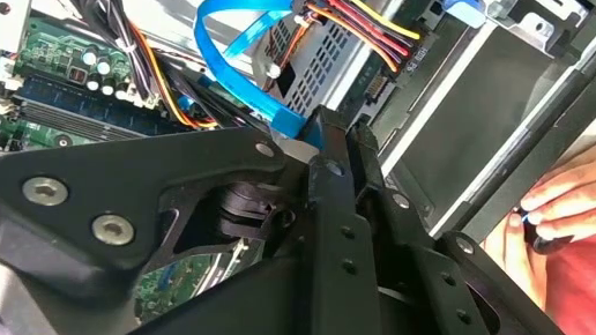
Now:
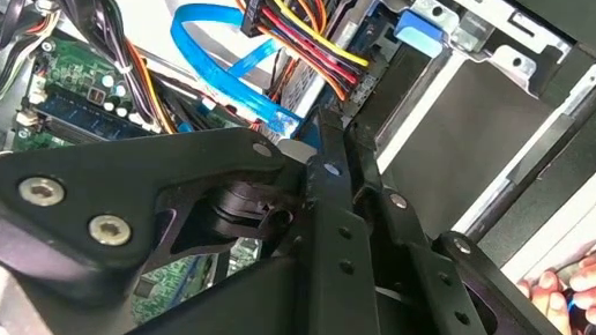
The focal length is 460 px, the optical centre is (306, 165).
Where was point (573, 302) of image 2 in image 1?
[524, 220]
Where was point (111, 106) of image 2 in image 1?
[95, 85]
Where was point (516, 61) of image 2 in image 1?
[539, 26]
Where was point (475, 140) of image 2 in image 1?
[474, 92]
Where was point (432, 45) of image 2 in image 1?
[477, 17]
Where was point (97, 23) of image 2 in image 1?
[100, 4]
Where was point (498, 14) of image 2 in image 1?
out of view
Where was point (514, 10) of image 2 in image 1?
out of view
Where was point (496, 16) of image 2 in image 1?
out of view
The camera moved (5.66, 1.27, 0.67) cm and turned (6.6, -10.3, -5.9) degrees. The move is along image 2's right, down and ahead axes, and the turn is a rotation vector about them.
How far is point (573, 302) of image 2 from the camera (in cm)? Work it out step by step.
In image 1: (524, 220)
Lens distortion: small
Corrected for the turn = (524, 220) rotated by (-6.6, 10.3, 5.9) degrees = (632, 314)
Parallax in x = 632 - 573 = 59 px
Pixels from centre = 632 - 306 = 326 px
Depth = (focal length × move right - pixels from centre × move ahead) / parallax = (460 × 5.66 - 326 × 0.67) / 59 = (2603.6 - 218.42) / 59 = 2385.18 / 59 = 40.4 cm
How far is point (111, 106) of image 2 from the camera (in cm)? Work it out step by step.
In image 1: (95, 85)
Lens distortion: small
Corrected for the turn = (95, 85) rotated by (-6.6, 10.3, 5.9) degrees = (196, 126)
Parallax in x = 196 - 111 = 85 px
Pixels from centre = 196 - 306 = -110 px
Depth = (focal length × move right - pixels from centre × move ahead) / parallax = (460 × 5.66 - (-110) × 0.67) / 85 = (2603.6 - (-73.7)) / 85 = 2677.3 / 85 = 31.5 cm
